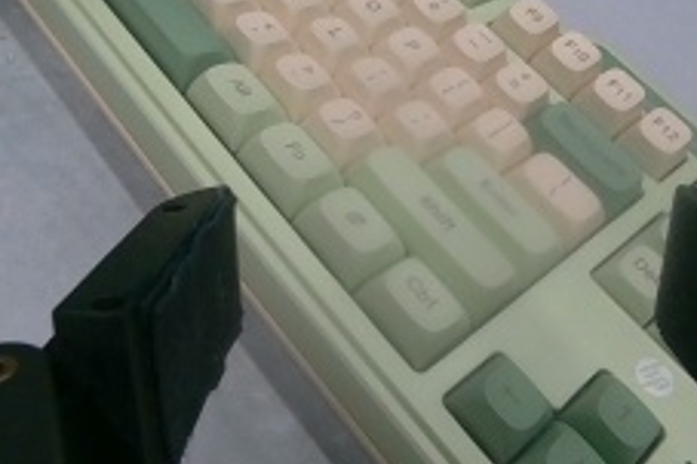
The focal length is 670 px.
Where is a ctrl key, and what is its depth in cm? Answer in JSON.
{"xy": [416, 311], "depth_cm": 14.6}
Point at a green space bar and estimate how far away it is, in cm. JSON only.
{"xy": [170, 29], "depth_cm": 17.5}
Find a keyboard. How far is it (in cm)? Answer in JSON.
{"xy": [323, 66], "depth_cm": 19.0}
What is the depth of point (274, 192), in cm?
16.1
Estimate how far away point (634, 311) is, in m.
0.170
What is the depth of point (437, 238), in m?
0.159
